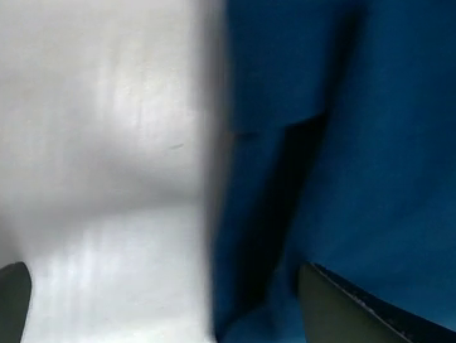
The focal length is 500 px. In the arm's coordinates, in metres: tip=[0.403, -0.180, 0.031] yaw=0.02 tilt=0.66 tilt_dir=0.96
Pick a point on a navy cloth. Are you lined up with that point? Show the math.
Navy cloth: pixel (399, 111)
Where the gripper would land if it went straight down: (138, 250)
Error right in the picture ≈ 0.061 m
Error up in the picture ≈ 0.048 m
Picture right, in the arm's axes = (cos(yaw), sin(yaw)) = (cos(0.02), sin(0.02)) = (1.000, 0.020)
Picture up, in the arm's axes = (-sin(yaw), cos(yaw)) = (-0.020, 1.000)
Move = error right × picture right + error up × picture up = 0.061 × (1.000, 0.020) + 0.048 × (-0.020, 1.000) = (0.060, 0.049) m
Goal = tip + move = (0.403, -0.180) + (0.060, 0.049) = (0.463, -0.131) m
Distance to move = √(0.060² + 0.049²) = 0.077 m
Lined up (within 0.02 m)? 0.077 ≥ 0.02, so no
